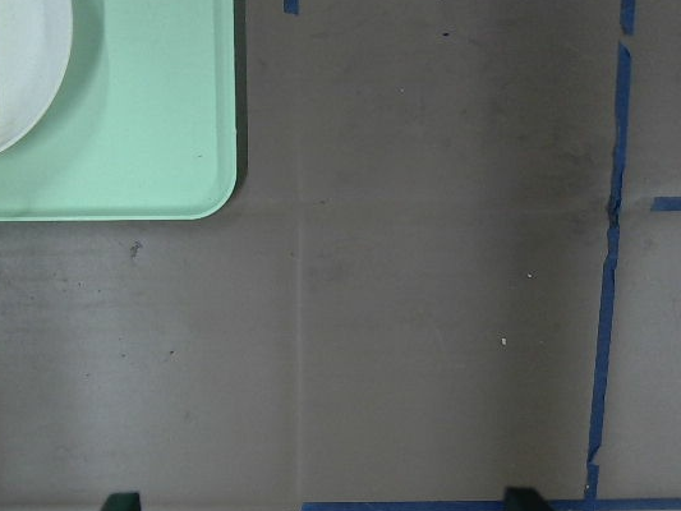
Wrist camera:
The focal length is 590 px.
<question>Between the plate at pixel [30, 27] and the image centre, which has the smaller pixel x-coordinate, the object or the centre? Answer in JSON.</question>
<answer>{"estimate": "the object"}</answer>
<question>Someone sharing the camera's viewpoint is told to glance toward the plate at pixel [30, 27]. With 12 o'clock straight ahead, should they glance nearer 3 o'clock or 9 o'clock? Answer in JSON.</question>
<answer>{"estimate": "9 o'clock"}</answer>
